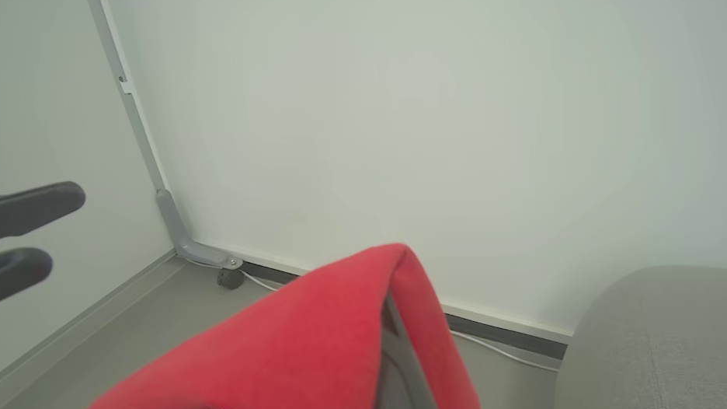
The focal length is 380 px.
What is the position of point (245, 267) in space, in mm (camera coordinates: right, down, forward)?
(-319, 167, 1003)

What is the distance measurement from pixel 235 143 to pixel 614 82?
67.7 centimetres

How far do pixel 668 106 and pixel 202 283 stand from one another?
1018mm

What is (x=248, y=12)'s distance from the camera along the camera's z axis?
0.676m

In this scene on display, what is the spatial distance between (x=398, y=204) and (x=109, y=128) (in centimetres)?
64.8

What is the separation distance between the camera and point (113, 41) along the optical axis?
80.1 cm

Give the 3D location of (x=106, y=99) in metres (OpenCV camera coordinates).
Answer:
(-0.549, -0.224, 0.808)

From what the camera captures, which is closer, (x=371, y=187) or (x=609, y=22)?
(x=609, y=22)

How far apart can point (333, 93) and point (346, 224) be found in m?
0.267

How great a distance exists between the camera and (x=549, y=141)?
57.7 centimetres

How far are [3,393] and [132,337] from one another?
0.249 meters

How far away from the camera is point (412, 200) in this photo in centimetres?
71.9

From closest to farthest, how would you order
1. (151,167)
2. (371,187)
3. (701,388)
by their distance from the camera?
(701,388) → (371,187) → (151,167)

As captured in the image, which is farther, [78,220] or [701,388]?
[78,220]

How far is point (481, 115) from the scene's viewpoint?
60.0cm

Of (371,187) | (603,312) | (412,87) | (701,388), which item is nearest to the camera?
(701,388)

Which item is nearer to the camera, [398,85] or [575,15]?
[575,15]

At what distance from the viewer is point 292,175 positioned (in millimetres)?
808

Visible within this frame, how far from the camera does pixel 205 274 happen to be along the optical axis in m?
1.036

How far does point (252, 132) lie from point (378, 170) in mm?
283

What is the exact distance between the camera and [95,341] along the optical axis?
82.5 cm

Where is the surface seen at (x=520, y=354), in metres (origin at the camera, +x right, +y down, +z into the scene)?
(0.316, 0.301, 0.753)

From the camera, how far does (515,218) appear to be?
654mm
